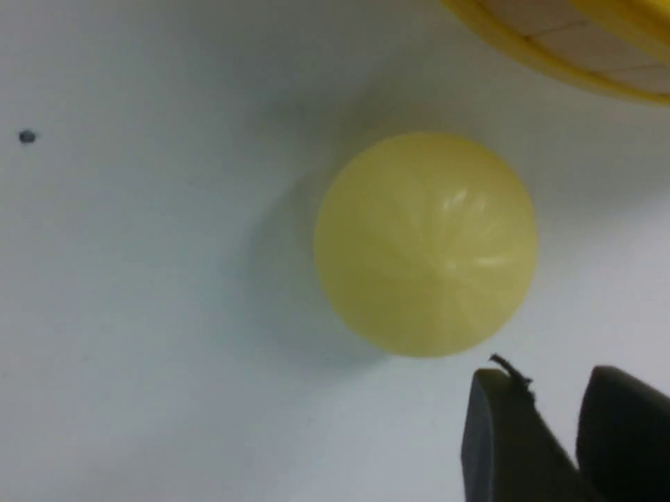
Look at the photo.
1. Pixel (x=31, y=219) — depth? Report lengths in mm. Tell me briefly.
Approximately 166 millimetres.
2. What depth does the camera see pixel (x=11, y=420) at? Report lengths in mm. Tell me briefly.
The camera is 177 millimetres from pixel (x=11, y=420).
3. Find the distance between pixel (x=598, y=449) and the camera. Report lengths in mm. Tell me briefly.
Roughly 106 millimetres.
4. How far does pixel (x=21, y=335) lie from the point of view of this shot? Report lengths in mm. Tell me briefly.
172 millimetres from the camera.
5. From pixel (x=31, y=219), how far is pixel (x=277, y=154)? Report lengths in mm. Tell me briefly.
Approximately 68 millimetres.
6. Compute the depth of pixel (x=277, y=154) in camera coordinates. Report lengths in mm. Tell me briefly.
Roughly 170 millimetres from the viewpoint.
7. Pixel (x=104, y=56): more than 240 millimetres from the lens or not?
nope
